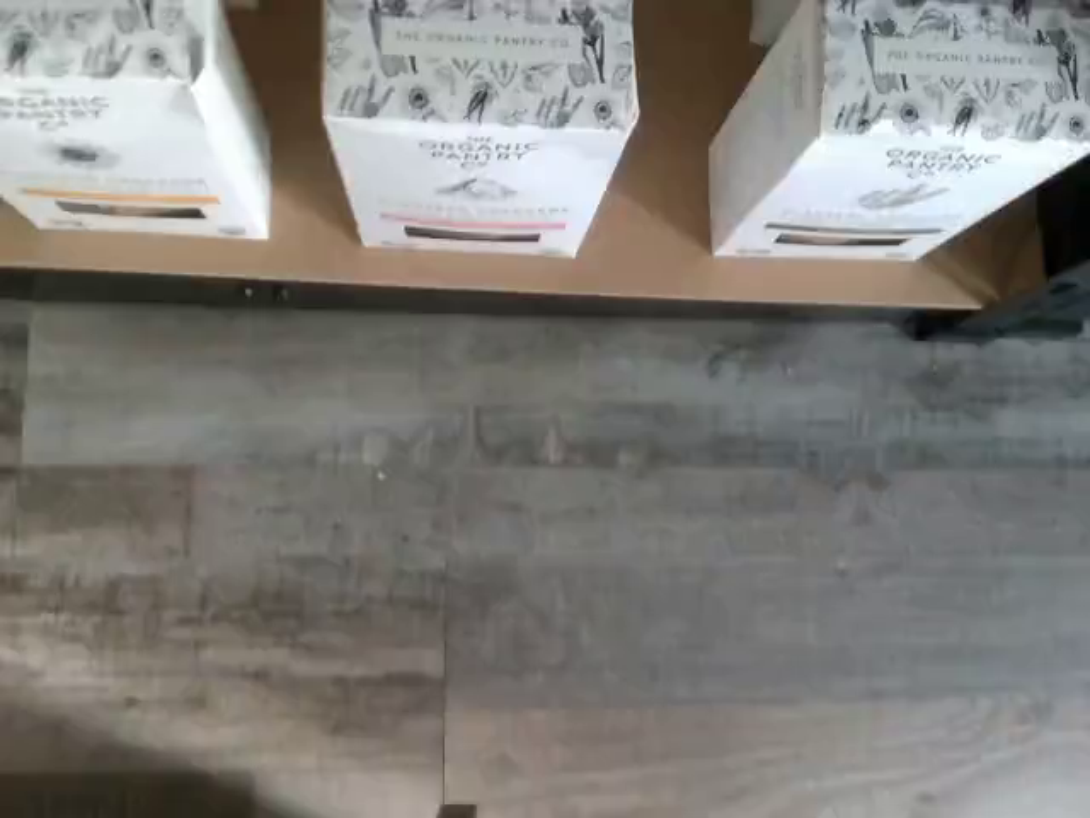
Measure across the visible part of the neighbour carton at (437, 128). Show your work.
Actual size ≈ 12.0 cm
Opposite edges: (326, 128), (634, 128)
Apparent size = 634 - 326 = 308 px
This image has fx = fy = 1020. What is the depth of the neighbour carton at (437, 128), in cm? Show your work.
Distance from the camera = focal length × actual size / apparent size = 1020 × 12.0 / 308 = 39.7 cm
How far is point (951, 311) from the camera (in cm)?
63.3
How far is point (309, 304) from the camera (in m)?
0.620
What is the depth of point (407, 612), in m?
0.613
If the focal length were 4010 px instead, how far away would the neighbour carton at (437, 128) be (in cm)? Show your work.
Distance from the camera = focal length × actual size / apparent size = 4010 × 12.0 / 308 = 156.2 cm
